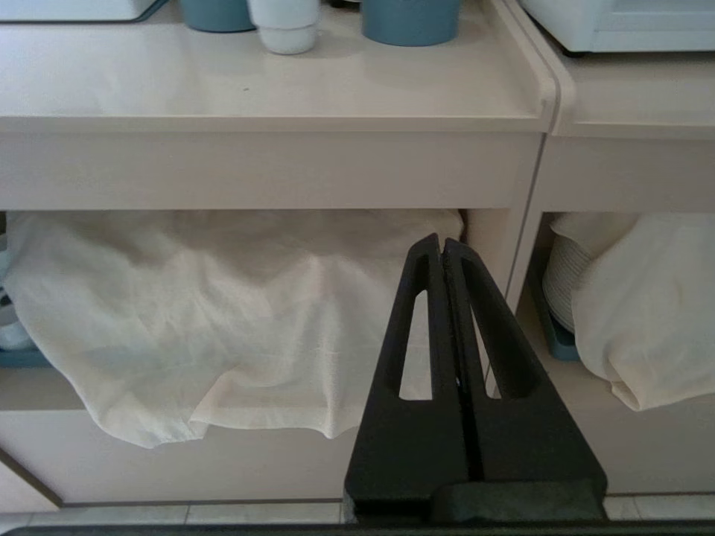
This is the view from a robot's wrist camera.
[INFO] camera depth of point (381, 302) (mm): 723
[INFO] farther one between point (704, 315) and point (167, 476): point (167, 476)
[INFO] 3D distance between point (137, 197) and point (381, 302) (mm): 359
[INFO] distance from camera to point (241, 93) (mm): 466
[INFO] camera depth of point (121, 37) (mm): 588
